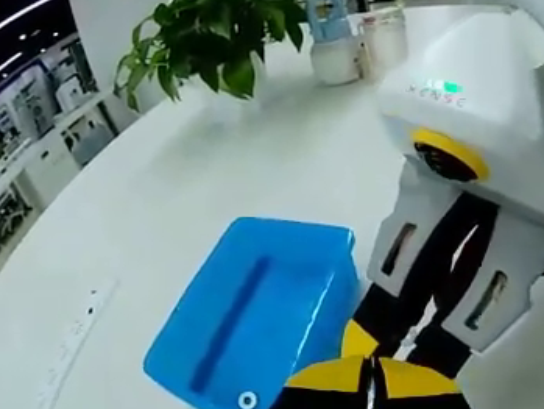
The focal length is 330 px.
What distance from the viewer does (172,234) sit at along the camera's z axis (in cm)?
44.9

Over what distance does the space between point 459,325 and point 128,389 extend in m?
0.33

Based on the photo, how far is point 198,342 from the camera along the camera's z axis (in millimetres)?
269

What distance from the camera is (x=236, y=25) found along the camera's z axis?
0.49 metres

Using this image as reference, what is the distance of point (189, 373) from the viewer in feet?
0.83

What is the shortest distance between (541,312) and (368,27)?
549 mm

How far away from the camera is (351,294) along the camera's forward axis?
26.2 centimetres

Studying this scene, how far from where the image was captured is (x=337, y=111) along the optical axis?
1.792 feet

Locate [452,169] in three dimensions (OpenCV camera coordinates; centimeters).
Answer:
(5.3, -1.0, 8.6)

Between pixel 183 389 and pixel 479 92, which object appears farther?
pixel 183 389

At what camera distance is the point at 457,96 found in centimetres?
7.1

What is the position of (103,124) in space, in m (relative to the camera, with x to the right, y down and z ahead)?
(-2.024, -0.863, 3.396)

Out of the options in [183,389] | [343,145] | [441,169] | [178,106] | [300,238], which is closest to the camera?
[441,169]

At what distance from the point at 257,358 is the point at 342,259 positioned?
0.11 meters

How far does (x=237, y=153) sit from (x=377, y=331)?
448 mm

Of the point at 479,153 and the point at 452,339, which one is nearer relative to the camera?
the point at 479,153

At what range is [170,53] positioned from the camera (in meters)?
0.52

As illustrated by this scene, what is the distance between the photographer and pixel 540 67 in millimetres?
58

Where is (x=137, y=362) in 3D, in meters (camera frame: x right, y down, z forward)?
(-0.157, 0.165, 0.307)

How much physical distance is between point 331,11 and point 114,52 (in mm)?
2710

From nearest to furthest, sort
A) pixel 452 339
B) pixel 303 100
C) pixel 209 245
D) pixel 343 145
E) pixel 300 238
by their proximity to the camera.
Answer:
pixel 452 339
pixel 300 238
pixel 209 245
pixel 343 145
pixel 303 100

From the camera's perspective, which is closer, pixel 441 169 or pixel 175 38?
pixel 441 169

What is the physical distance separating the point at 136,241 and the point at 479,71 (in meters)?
0.49
